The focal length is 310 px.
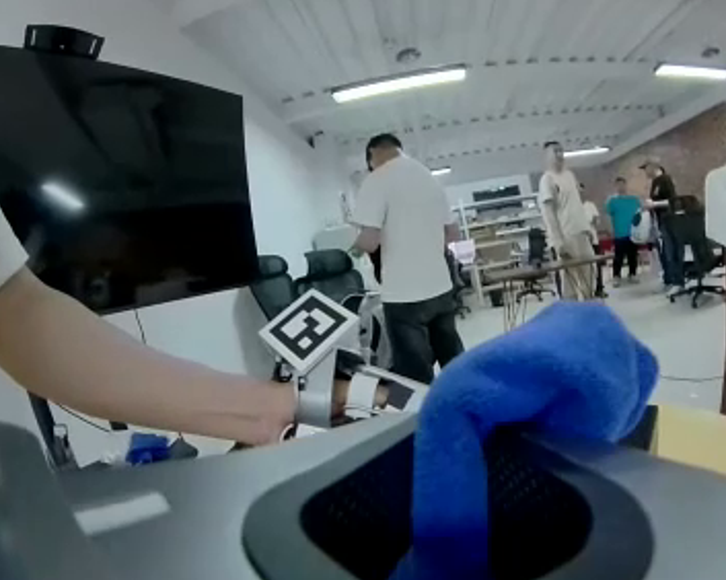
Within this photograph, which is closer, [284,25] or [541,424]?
[541,424]

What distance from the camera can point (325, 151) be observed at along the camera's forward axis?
438.1 cm

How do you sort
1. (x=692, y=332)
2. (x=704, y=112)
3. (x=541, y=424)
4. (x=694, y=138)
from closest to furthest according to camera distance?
1. (x=541, y=424)
2. (x=692, y=332)
3. (x=704, y=112)
4. (x=694, y=138)

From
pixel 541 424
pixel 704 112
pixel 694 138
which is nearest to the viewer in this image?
pixel 541 424

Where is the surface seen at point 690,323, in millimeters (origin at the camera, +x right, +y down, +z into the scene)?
(2741, 374, 1705)

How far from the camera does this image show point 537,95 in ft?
10.615

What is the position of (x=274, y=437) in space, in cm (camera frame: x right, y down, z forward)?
(-7.8, 12.2, 25.9)

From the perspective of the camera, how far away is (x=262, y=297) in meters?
2.271

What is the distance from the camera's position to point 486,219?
4.547m

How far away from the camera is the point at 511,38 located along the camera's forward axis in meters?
2.165

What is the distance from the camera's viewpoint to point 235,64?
2.412 meters

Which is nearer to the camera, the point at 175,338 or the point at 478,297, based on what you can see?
the point at 175,338

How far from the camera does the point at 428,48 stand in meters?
2.409

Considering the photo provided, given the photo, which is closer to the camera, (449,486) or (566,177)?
(449,486)

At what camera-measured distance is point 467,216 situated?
4.662m

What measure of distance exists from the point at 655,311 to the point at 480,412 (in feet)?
11.735

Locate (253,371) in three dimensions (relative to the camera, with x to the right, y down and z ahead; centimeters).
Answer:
(-76.7, 56.0, 219.9)

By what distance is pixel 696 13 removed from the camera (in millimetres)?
1116

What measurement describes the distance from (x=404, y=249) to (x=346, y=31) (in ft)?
7.027

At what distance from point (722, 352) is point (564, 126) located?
13.610 feet

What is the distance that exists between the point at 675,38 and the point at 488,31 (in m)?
2.274

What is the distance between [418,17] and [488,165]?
3.053m

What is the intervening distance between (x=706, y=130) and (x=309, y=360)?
584.4 centimetres
